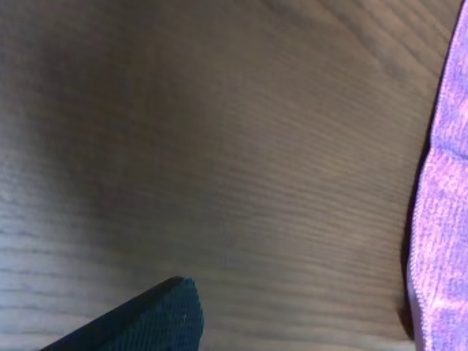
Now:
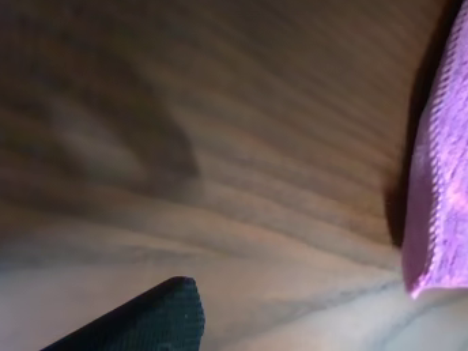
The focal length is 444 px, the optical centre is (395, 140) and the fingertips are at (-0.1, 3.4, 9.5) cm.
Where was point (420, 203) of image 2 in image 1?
[418, 313]
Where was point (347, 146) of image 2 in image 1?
[370, 292]
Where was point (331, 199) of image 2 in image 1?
[368, 321]
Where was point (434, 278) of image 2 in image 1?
out of view
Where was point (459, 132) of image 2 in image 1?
[433, 264]
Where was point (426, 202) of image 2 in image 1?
[421, 311]
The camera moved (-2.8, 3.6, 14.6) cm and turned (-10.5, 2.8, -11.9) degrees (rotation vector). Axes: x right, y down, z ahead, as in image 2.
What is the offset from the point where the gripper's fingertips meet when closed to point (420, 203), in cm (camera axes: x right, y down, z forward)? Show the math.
Match in image 1: (418, 313)
Lens distortion: small
With the camera's turn undone = (418, 313) rotated by (10.5, -2.8, 11.9) degrees = (370, 224)
Disparity in x = 370 − 420 = -50 px
Pixels from centre = 370 − 395 = -25 px
Depth = (focal length × move right − pixels from centre × move ahead) ÷ disparity = (444 × (-2.8) − (-25) × 14.6) ÷ (-50) = (-1243.2 − (-365)) ÷ (-50) = -878.2 ÷ (-50) = 17.6 cm
Right of the camera = (x − centre x) × depth ÷ focal length = (420 − 395) × 17.6 ÷ 444 = 1.0 cm
Down from the camera = (y − centre y) × depth ÷ focal length = (203 − 140) × 17.6 ÷ 444 = 2.5 cm
Offset = (right, down, depth) − fingertips = (1.0, 2.5, 17.6) − (-0.1, 3.4, 9.5) = (1.1, -0.9, 8.1) cm
Between the fingers? no
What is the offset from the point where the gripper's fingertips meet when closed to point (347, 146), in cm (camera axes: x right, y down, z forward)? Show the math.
Match in image 1: (370, 292)
Lens distortion: small
With the camera's turn undone = (370, 292) rotated by (10.5, -2.8, 11.9) degrees = (328, 196)
Disparity in y = 196 − 146 = 50 px
Pixels from centre = 196 − 140 = 56 px
Depth = (focal length × move down − pixels from centre × move ahead) ÷ disparity = (444 × 3.6 − 56 × 14.6) ÷ 50 = (1598.4 − 817.6) ÷ 50 = 780.8 ÷ 50 = 15.6 cm
Right of the camera = (x − centre x) × depth ÷ focal length = (347 − 395) × 15.6 ÷ 444 = -1.7 cm
Down from the camera = (y − centre y) × depth ÷ focal length = (146 − 140) × 15.6 ÷ 444 = 0.2 cm
Offset = (right, down, depth) − fingertips = (-1.7, 0.2, 15.6) − (-0.1, 3.4, 9.5) = (-1.6, -3.2, 6.1) cm
Between the fingers? no
